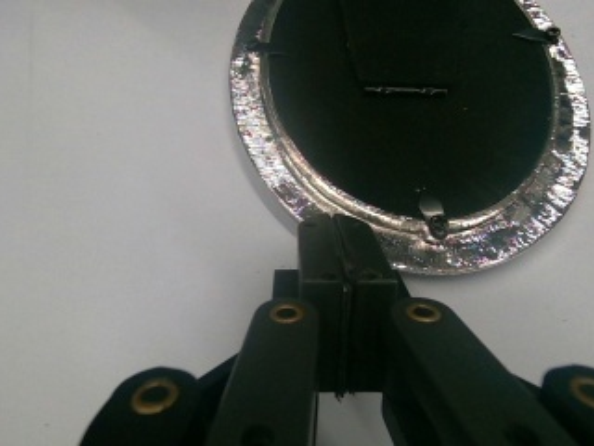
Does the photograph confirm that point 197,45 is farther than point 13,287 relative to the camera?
Yes

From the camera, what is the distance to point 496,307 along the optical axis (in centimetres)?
10.7

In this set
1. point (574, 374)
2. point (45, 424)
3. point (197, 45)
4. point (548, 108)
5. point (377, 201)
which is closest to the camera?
point (574, 374)

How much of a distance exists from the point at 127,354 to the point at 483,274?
9.7 cm

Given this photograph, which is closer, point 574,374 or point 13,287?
point 574,374

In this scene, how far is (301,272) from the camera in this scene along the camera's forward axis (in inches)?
3.01

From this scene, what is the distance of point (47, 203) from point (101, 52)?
0.074 meters

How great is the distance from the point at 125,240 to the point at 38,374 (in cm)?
4.0

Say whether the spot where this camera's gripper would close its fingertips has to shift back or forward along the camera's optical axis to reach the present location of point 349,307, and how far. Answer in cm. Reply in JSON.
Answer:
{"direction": "back", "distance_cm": 3.8}

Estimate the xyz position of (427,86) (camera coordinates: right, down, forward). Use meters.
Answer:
(0.046, -0.048, 0.142)

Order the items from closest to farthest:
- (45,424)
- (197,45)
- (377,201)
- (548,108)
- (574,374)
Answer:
(574,374) → (45,424) → (377,201) → (548,108) → (197,45)

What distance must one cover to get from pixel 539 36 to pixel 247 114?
0.387 feet

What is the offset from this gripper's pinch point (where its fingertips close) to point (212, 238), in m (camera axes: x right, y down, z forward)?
(-0.033, -0.002, 0.006)

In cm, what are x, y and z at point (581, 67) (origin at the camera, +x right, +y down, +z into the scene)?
(11.1, -6.0, 15.6)

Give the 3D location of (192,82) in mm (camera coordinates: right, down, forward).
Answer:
(-40, -54, 154)

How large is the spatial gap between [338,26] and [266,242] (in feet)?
0.302

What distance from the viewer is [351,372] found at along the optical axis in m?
0.076

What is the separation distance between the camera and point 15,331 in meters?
0.105

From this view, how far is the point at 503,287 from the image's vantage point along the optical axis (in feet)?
0.362

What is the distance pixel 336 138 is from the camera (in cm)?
13.2

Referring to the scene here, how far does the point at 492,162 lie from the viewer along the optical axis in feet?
0.425

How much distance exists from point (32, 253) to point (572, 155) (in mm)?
171

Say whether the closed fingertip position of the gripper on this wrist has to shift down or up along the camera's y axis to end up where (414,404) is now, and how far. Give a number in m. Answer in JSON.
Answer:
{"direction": "down", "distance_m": 0.022}

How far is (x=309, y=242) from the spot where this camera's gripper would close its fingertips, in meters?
0.027

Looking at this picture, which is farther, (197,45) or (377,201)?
(197,45)

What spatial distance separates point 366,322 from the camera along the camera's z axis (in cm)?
7.4

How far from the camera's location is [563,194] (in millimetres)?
125
